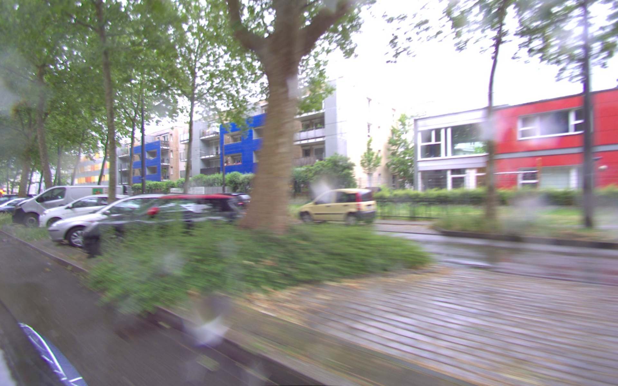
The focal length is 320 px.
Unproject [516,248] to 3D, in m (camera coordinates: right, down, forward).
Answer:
(6.08, 1.59, 9.20)

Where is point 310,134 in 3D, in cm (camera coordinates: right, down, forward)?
(62, -571, 3305)

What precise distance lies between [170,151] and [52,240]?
165 feet

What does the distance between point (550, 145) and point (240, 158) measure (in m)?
32.4

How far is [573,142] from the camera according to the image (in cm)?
2001

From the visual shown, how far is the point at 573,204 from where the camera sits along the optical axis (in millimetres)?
16131

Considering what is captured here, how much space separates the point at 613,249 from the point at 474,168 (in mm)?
19398

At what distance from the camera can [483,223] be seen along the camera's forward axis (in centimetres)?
970

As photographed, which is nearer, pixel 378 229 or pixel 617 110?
pixel 378 229

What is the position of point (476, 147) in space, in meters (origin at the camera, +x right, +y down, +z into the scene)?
(13.82, -3.46, 25.70)

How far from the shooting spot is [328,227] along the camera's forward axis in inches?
257

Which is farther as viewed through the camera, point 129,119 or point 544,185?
point 129,119

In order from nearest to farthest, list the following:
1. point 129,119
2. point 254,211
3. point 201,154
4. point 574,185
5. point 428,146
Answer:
point 254,211
point 574,185
point 428,146
point 129,119
point 201,154

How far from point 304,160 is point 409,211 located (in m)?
19.0

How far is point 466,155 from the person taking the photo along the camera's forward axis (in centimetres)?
2614

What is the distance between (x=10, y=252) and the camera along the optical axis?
24.7 ft

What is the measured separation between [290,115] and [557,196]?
57.2 feet

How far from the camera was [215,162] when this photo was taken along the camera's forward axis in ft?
154

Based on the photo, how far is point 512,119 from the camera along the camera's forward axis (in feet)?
73.2

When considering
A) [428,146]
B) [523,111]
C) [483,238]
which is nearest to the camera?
[483,238]

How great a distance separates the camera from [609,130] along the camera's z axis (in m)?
18.8

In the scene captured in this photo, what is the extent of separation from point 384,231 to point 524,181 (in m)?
15.9
